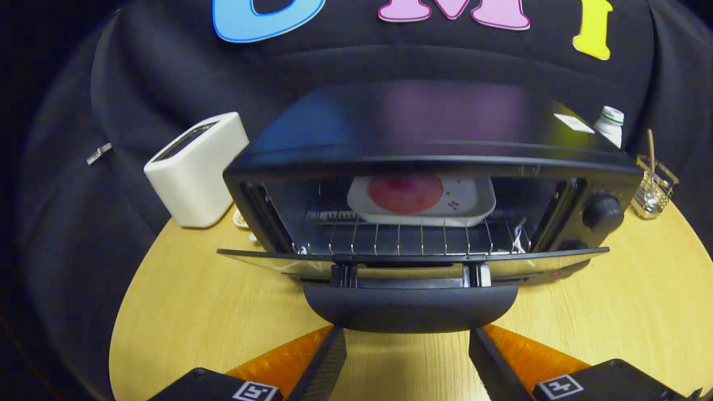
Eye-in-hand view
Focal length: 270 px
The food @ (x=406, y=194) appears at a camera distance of 11 inches.
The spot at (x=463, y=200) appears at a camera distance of 10 inches.
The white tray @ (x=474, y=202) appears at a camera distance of 10 inches.
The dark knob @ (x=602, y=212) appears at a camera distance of 5 inches.
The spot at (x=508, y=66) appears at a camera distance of 19 inches.
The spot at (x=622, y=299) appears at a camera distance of 6 inches.
